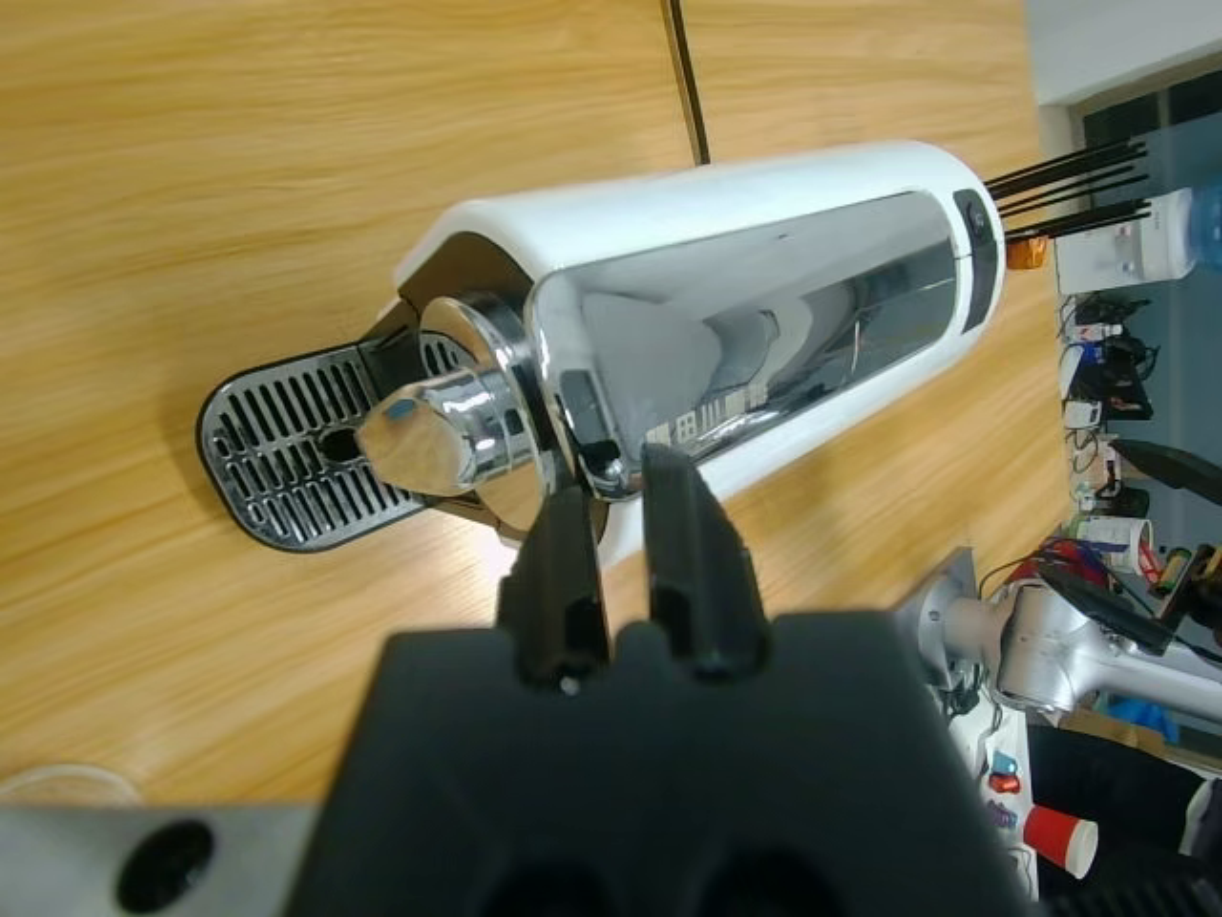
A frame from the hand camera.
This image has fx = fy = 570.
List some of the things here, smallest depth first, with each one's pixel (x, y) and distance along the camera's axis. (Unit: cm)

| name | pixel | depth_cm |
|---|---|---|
| white coffee machine | [737, 319] | 14.9 |
| orange object | [997, 782] | 74.4 |

